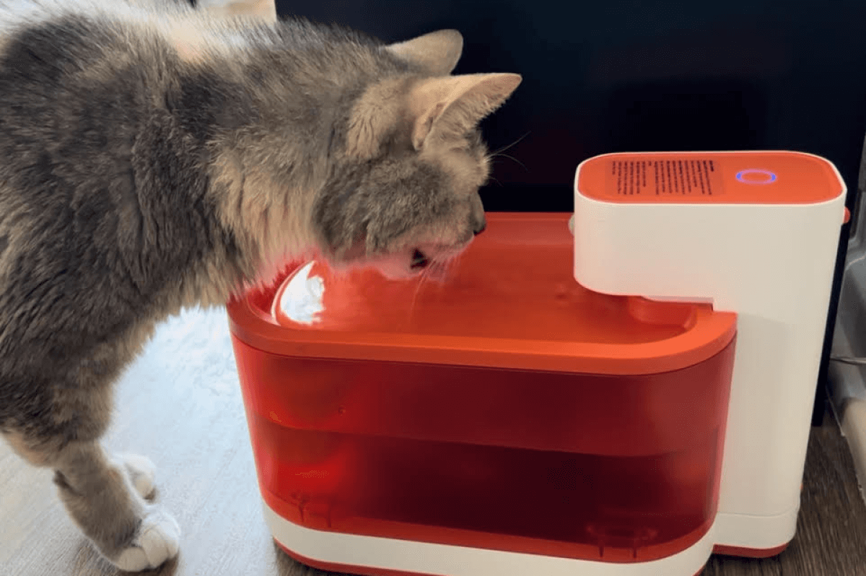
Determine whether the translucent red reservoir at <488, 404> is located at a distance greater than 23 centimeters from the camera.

Yes.

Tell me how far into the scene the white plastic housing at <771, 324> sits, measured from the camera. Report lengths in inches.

22.1

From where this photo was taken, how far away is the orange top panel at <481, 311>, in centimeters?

62.2

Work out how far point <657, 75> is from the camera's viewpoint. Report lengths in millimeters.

653

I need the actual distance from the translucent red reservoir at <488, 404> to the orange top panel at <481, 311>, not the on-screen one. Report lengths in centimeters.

6.9

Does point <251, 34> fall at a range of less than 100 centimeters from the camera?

Yes.

